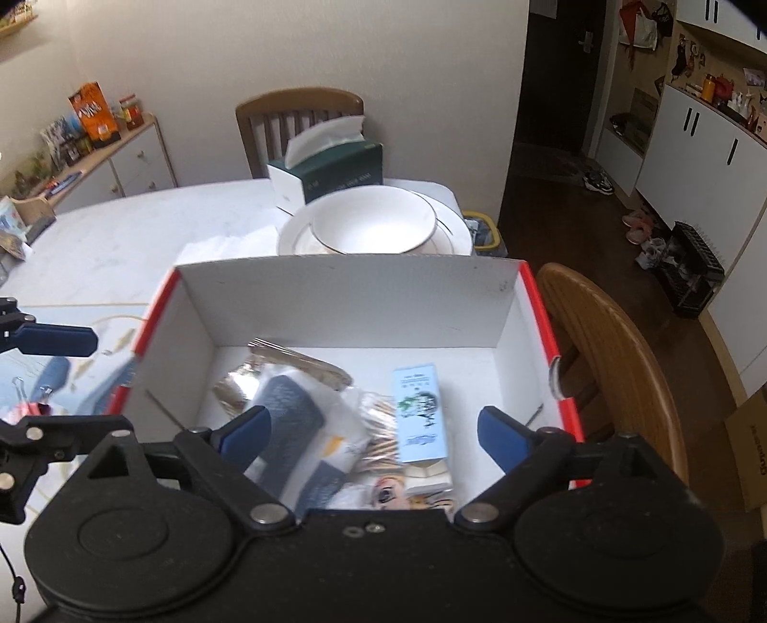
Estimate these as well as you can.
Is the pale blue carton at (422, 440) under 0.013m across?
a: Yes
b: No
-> b
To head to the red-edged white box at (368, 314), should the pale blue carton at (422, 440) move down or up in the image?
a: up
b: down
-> a
